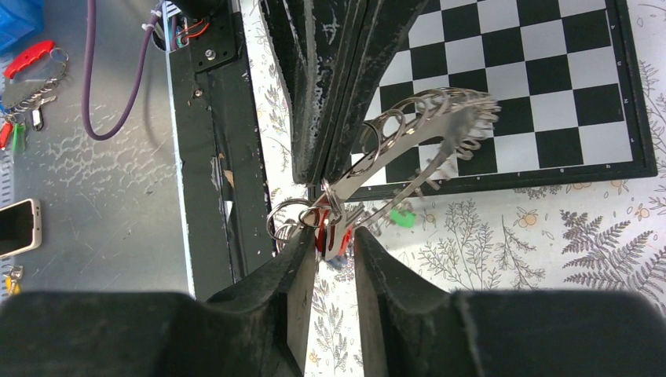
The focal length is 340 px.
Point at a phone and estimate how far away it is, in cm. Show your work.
Position in the image: (20, 215)
Edges: (20, 202), (20, 252)
Apparent size = 252 − 202 = 50 px
True size ≈ 7.9 cm
Distance = focal length × true size / apparent size = 340 × 7.9 / 50 = 53.7 cm
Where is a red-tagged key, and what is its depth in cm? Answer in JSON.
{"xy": [31, 55], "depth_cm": 57.9}
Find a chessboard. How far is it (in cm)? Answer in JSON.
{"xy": [542, 53], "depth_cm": 32.0}
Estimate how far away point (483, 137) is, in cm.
32.8
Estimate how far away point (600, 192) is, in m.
0.310
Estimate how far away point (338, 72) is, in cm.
10.0
